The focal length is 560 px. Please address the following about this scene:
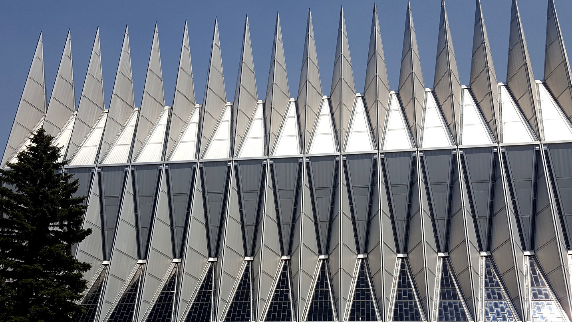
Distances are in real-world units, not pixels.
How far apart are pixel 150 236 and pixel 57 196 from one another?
16.0m

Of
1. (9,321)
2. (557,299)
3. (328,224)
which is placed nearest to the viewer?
(9,321)

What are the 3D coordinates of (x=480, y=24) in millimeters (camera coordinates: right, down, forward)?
(17680, -12424, 50742)

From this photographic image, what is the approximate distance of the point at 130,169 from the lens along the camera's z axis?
5079cm

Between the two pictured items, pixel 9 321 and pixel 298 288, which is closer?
pixel 9 321

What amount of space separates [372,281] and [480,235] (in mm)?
9696

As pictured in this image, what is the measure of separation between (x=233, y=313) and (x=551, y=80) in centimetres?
3426

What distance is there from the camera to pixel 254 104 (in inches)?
2153

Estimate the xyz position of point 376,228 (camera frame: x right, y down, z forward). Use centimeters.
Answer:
(736, 549, 4510)

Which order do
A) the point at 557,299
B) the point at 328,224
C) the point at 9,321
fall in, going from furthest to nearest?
the point at 328,224 → the point at 557,299 → the point at 9,321

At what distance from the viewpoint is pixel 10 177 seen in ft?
105

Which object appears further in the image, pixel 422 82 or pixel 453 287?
pixel 422 82

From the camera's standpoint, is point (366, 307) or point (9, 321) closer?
point (9, 321)

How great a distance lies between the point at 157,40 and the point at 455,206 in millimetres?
33031

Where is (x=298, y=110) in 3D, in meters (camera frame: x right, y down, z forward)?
(1.26, -4.79, 53.70)

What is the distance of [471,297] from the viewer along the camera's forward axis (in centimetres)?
4048

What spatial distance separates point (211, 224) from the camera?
48539 mm

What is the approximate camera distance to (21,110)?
56116 millimetres

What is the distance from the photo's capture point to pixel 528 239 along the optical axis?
144 ft

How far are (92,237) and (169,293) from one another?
31.7 feet

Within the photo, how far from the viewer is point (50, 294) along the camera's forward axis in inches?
1183

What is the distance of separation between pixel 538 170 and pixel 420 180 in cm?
950

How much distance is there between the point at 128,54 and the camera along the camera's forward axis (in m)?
57.2
